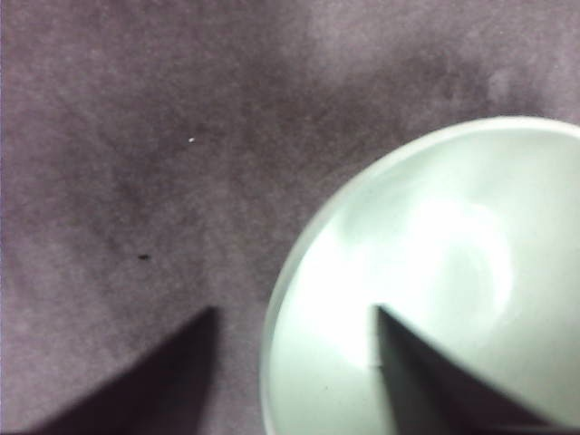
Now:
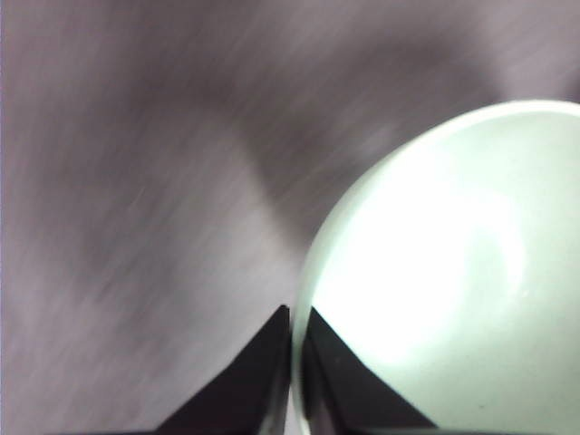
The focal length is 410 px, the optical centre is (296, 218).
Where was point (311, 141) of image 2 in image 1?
[421, 76]
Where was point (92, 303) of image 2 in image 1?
[128, 275]
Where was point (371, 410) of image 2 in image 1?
on the gripper
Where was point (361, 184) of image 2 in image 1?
moved
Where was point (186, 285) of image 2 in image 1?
[248, 259]
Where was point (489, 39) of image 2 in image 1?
out of view
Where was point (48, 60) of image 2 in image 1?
out of view
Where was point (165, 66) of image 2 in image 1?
out of view
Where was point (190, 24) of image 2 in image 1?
out of view
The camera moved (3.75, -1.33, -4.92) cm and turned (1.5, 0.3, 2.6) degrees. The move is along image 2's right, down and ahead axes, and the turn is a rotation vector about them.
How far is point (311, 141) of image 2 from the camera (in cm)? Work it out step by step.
Match in image 1: (421, 76)
Lens distortion: small
With the camera's turn undone = (421, 76) rotated by (-1.5, -0.3, -2.6) degrees = (411, 83)
Shift in x = 411 - 311 = 100 px
Pixels from centre = 411 - 296 = 115 px
Depth = (focal length * move right - pixels from centre * move ahead) / shift = (410 * 3.75 - 115 * (-4.92)) / 100 = (1537.5 - (-565.8)) / 100 = 2103.3 / 100 = 21.0 cm
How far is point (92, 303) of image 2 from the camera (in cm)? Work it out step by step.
Match in image 1: (128, 275)
Lens distortion: small
With the camera's turn undone = (128, 275) rotated by (-1.5, -0.3, -2.6) degrees = (128, 294)
Shift in x = 128 - 92 = 36 px
Pixels from centre = 128 - 296 = -168 px
Depth = (focal length * move right - pixels from centre * move ahead) / shift = (410 * 3.75 - (-168) * (-4.92)) / 36 = (1537.5 - 826.56) / 36 = 710.94 / 36 = 19.7 cm
